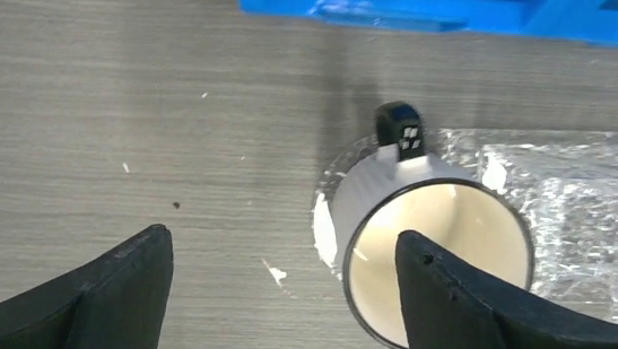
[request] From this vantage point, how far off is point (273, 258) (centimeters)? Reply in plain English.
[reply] Close to 32.8 cm.
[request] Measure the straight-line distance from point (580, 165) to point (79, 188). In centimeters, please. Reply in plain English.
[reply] 29.4 cm
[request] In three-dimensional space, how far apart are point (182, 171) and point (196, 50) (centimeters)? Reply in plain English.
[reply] ~7.6 cm
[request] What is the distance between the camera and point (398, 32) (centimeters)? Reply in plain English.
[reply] Point (398, 32) sits about 29.8 cm away.
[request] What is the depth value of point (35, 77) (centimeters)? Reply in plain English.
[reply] I'd say 29.5 cm.
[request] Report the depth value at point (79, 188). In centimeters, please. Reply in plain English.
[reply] Roughly 31.2 cm.
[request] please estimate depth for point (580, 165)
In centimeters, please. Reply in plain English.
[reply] 25.2 cm or so.
